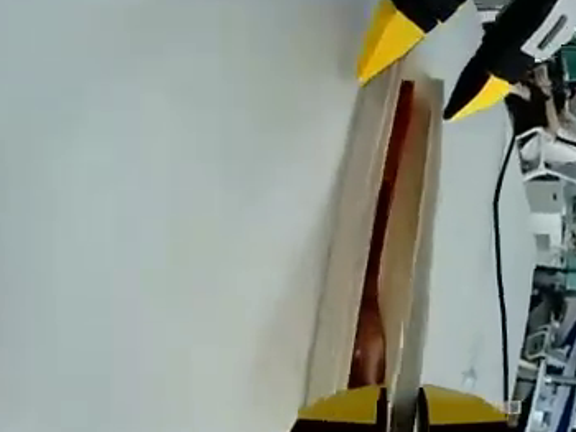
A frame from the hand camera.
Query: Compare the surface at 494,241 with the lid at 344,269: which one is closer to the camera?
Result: The lid at 344,269.
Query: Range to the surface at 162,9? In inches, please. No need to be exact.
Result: 4 in.
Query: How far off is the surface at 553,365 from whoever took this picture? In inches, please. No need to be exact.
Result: 131 in.
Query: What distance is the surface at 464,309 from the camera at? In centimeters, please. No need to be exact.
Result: 34 cm.
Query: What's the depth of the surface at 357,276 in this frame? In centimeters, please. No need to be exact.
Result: 16 cm.
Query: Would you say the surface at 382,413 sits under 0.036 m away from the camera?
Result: No.
